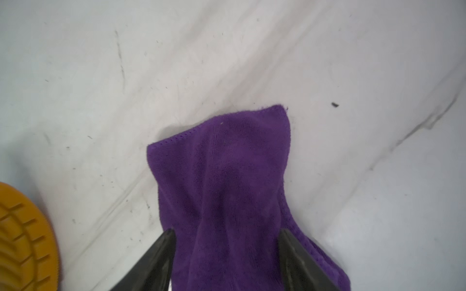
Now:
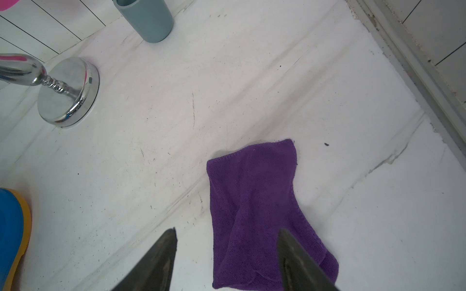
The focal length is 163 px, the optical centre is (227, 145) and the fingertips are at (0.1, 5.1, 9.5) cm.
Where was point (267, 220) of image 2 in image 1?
[244, 236]
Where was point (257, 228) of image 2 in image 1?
[231, 247]
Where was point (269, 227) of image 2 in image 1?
[249, 244]
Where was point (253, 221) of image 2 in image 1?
[225, 238]
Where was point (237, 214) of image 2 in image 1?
[198, 230]
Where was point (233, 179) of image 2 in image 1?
[190, 172]
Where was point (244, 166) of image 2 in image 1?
[207, 151]
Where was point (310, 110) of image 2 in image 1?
[310, 51]
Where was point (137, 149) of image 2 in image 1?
[37, 133]
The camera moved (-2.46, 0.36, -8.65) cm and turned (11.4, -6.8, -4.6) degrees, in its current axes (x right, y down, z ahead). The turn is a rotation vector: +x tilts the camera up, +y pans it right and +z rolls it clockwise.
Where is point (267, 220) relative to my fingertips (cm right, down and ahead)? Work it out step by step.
Match in image 1: (244, 236)
Lens distortion: small
Without the rotation = (244, 236) rotated by (-11.4, 6.8, 4.6) degrees = (258, 289)
Disparity in y = 289 - 220 = 69 px
Pixels from centre = 289 - 145 = 144 px
Depth = (focal length * move down - pixels from centre * move ahead) / disparity = (163 * 0.36 - 144 * (-8.65)) / 69 = (58.68 - (-1245.6)) / 69 = 1304.28 / 69 = 18.9 cm
Right of the camera ~ 4.6 cm
Down from the camera ~ 8.2 cm
From the fingertips = (right, down, depth) - fingertips = (4.6, 8.2, 18.9) - (0.1, 5.1, 9.5) = (4.5, 3.1, 9.4) cm
Between the fingers? no
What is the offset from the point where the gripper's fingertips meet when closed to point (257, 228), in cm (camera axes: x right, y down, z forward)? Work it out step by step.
Match in image 1: (231, 247)
Lens distortion: small
Without the rotation = (231, 247) rotated by (-11.4, 6.8, 4.6) degrees = (242, 301)
Disparity in y = 301 - 228 = 73 px
Pixels from centre = 301 - 145 = 156 px
Depth = (focal length * move down - pixels from centre * move ahead) / disparity = (163 * 0.36 - 156 * (-8.65)) / 73 = (58.68 - (-1349.4)) / 73 = 1408.08 / 73 = 19.3 cm
Right of the camera ~ 3.6 cm
Down from the camera ~ 9.2 cm
From the fingertips = (right, down, depth) - fingertips = (3.6, 9.2, 19.3) - (0.1, 5.1, 9.5) = (3.5, 4.1, 9.8) cm
Between the fingers? no
